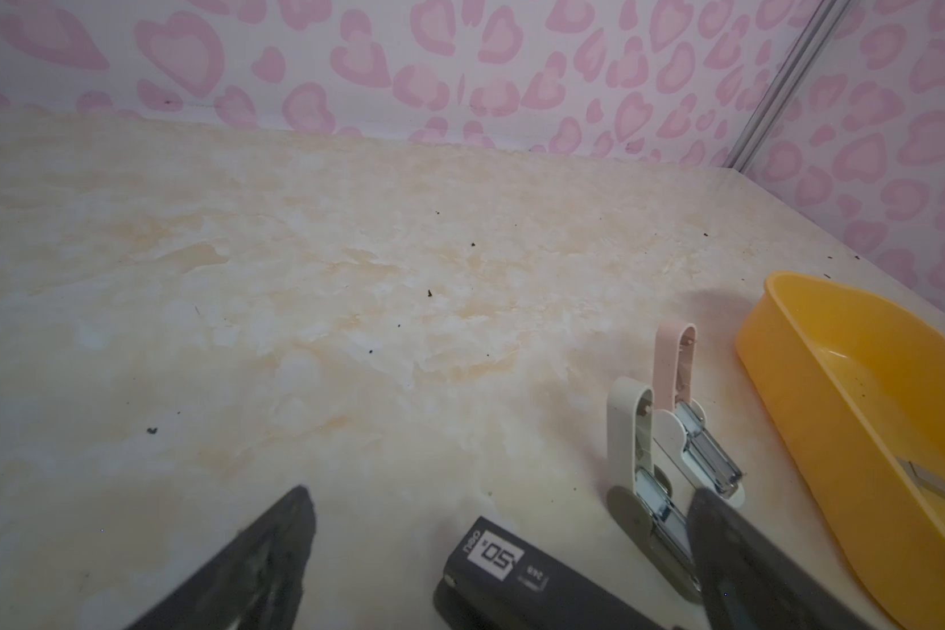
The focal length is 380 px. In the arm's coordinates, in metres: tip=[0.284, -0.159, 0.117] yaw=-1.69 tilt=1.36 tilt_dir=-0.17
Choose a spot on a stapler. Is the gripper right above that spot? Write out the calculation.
Stapler: pixel (668, 401)
Spot straight below the gripper: (431, 629)
Gap right in the image ~ 0.134 m
Gap up in the image ~ 0.106 m
Image right, in the arm's axes = (cos(yaw), sin(yaw)) = (cos(-1.69), sin(-1.69)) = (-0.119, -0.993)
Image up, in the arm's axes = (-sin(yaw), cos(yaw)) = (0.993, -0.119)
Move = gap right * image right + gap up * image up = 0.134 * (-0.119, -0.993) + 0.106 * (0.993, -0.119) = (0.089, -0.146) m
Goal = tip + move = (0.284, -0.159) + (0.089, -0.146) = (0.373, -0.305) m
Length of the move = sqrt(0.089**2 + (-0.146)**2) = 0.171 m
Lined up (within 0.02 m)? 0.171 >= 0.02, so no
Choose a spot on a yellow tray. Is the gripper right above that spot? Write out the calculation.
Yellow tray: pixel (873, 392)
Spot straight below the gripper: (431, 629)
Gap right in the image ~ 0.381 m
Gap up in the image ~ 0.171 m
Image right, in the arm's axes = (cos(yaw), sin(yaw)) = (cos(-1.69), sin(-1.69)) = (-0.119, -0.993)
Image up, in the arm's axes = (-sin(yaw), cos(yaw)) = (0.993, -0.119)
Move = gap right * image right + gap up * image up = 0.381 * (-0.119, -0.993) + 0.171 * (0.993, -0.119) = (0.124, -0.399) m
Goal = tip + move = (0.284, -0.159) + (0.124, -0.399) = (0.408, -0.558) m
Length of the move = sqrt(0.124**2 + (-0.399)**2) = 0.418 m
Lined up (within 0.02 m)? 0.418 >= 0.02, so no
